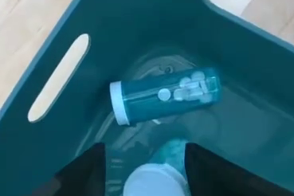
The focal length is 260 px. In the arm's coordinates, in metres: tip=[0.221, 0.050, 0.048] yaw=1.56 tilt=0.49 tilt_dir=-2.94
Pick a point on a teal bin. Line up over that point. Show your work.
Teal bin: pixel (129, 44)
Spot straight below the gripper: (149, 151)
Error right in the picture ≈ -0.010 m
Error up in the picture ≈ 0.063 m
Picture right, in the arm's axes = (cos(yaw), sin(yaw)) = (cos(1.56), sin(1.56)) = (0.011, 1.000)
Picture up, in the arm's axes = (-sin(yaw), cos(yaw)) = (-1.000, 0.011)
Move = error right × picture right + error up × picture up = -0.010 × (0.011, 1.000) + 0.063 × (-1.000, 0.011) = (-0.063, -0.009) m
Goal = tip + move = (0.221, 0.050) + (-0.063, -0.009) = (0.158, 0.041) m
Distance to move = √((-0.063)² + (-0.009)²) = 0.064 m
Lined up to begin with (within 0.02 m)? 0.064 ≥ 0.02, so no
